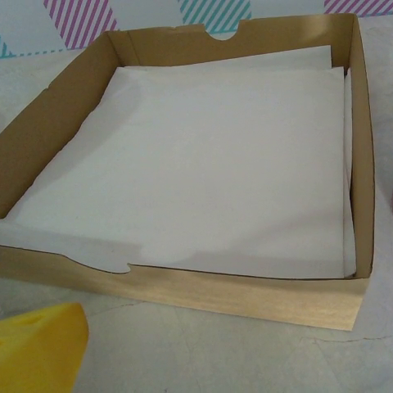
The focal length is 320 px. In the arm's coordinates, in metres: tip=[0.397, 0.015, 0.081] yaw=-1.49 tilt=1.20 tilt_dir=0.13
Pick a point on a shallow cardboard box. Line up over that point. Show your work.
Shallow cardboard box: pixel (229, 287)
Going straight down, the gripper lands at: (264, 377)
Error right in the picture ≈ -0.009 m
Error up in the picture ≈ 0.023 m
Picture right, in the arm's axes = (cos(yaw), sin(yaw)) = (cos(-1.49), sin(-1.49)) = (0.081, -0.997)
Picture up, in the arm's axes = (-sin(yaw), cos(yaw)) = (0.997, 0.081)
Move = error right × picture right + error up × picture up = -0.009 × (0.081, -0.997) + 0.023 × (0.997, 0.081) = (0.022, 0.011) m
Goal = tip + move = (0.397, 0.015) + (0.022, 0.011) = (0.419, 0.026) m
Distance to move = √(0.022² + 0.011²) = 0.025 m
Lined up before the move (within 0.02 m)? 0.025 ≥ 0.02, so no
